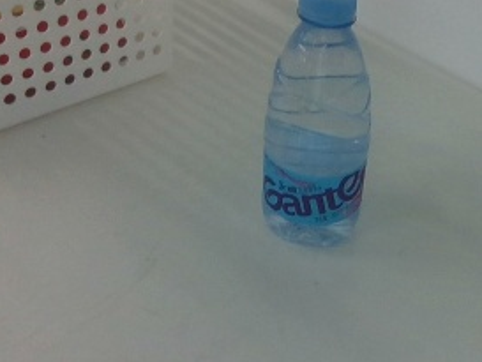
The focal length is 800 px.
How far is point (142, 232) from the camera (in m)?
0.517
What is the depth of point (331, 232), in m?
0.509
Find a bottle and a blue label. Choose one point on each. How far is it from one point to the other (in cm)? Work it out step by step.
Bottle: pixel (316, 122), depth: about 45.3 cm
Blue label: pixel (316, 202), depth: about 48.5 cm
Offset across the image: about 4.4 cm
Depth offset = 48.5 - 45.3 = 3.2 cm
Distance = sqrt(offset across the image^2 + depth offset^2) = sqrt(4.4^2 + 3.2^2) = 5.4 cm
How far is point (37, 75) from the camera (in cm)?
57.6
